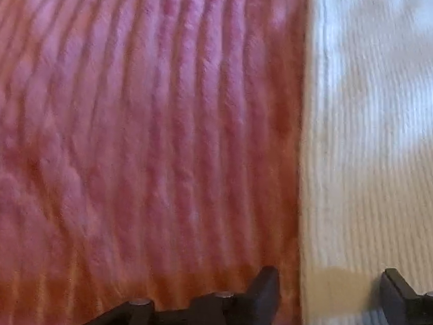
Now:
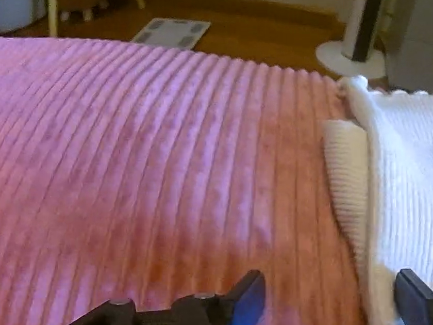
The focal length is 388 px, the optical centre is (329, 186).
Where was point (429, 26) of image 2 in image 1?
out of view
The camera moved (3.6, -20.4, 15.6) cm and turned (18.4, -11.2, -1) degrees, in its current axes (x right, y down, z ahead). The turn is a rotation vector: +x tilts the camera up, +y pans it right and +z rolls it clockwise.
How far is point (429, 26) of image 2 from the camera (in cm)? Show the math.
In image 1: out of view, so can't triangulate
Estimated depth ≈ 105.4 cm
